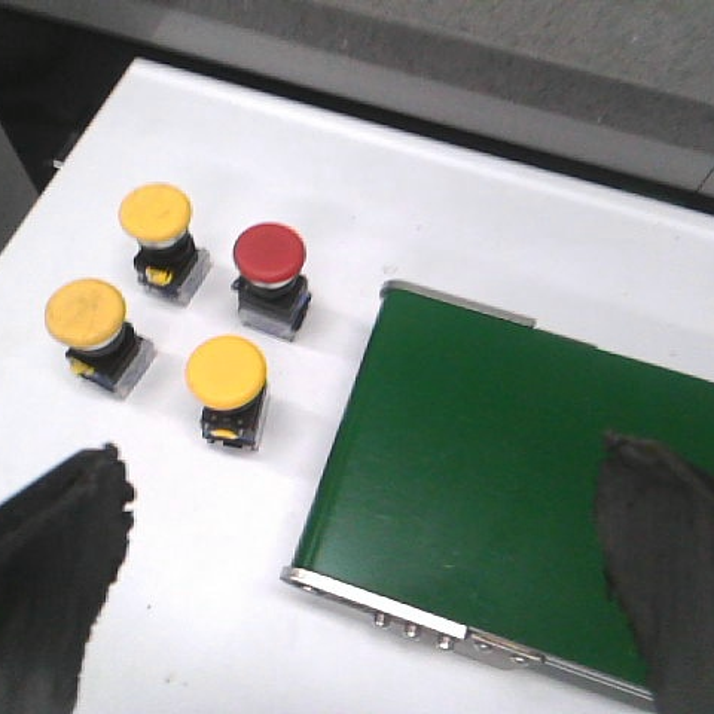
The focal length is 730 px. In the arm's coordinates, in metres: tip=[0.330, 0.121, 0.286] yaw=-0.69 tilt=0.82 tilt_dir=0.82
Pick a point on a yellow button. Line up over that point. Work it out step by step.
Yellow button: at (226, 372)
Where the gripper would land: (296, 643)
Gap right in the picture: about -0.043 m
Gap up in the picture: about 0.111 m
Picture right, in the arm's axes = (cos(yaw), sin(yaw)) = (cos(-0.69), sin(-0.69)) = (0.771, -0.637)
Picture up, in the arm's axes = (-sin(yaw), cos(yaw)) = (0.637, 0.771)
Move = gap right * picture right + gap up * picture up = -0.043 * (0.771, -0.637) + 0.111 * (0.637, 0.771) = (0.038, 0.113) m
New position = tip + move = (0.330, 0.121) + (0.038, 0.113) = (0.368, 0.234) m
Length of the move = sqrt(0.038^2 + 0.113^2) = 0.119 m
Lined up to begin with (within 0.02 m)? 0.119 >= 0.02, so no
